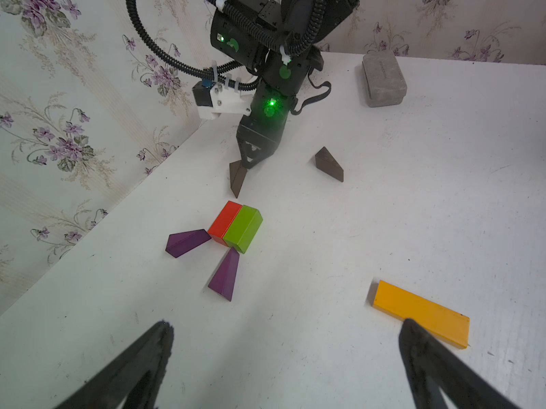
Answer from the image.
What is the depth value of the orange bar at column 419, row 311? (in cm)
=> 24.4 centimeters
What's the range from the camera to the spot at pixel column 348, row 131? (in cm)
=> 44.6 centimeters
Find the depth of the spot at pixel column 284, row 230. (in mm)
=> 357 millimeters
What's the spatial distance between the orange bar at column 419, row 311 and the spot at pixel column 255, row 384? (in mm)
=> 195 millimeters
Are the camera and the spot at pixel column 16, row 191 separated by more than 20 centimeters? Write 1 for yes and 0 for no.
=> 1
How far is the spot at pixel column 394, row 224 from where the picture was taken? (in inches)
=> 12.5 inches
